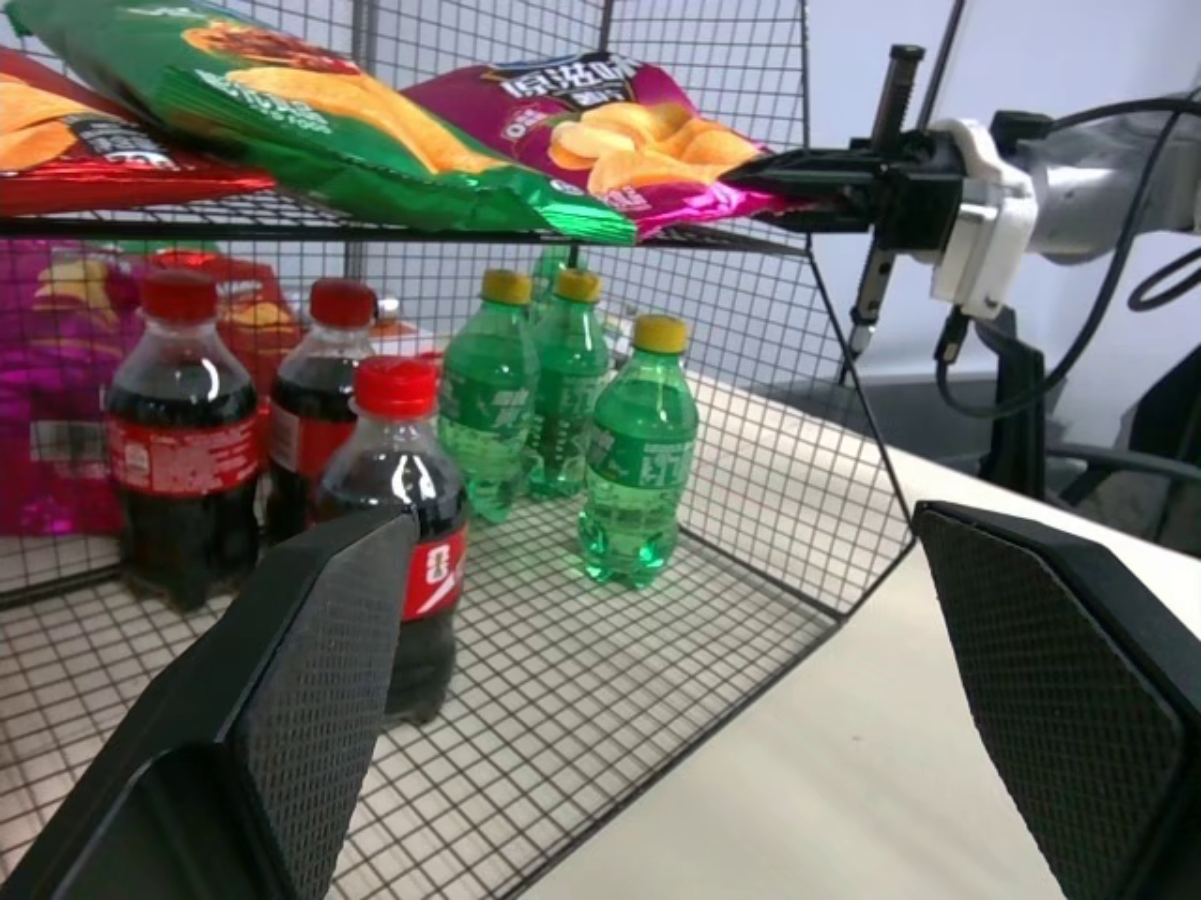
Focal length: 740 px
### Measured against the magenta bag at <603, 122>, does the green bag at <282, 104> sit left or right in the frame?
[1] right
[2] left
2

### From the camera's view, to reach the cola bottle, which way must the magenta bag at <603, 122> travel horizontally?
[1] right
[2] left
2

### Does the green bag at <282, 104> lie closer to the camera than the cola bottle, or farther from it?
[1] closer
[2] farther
1

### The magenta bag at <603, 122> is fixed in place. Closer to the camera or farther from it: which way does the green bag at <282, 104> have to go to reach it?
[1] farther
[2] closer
1

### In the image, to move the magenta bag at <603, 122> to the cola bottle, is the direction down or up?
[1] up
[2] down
2

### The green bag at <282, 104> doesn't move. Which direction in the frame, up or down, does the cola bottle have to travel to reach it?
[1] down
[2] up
2

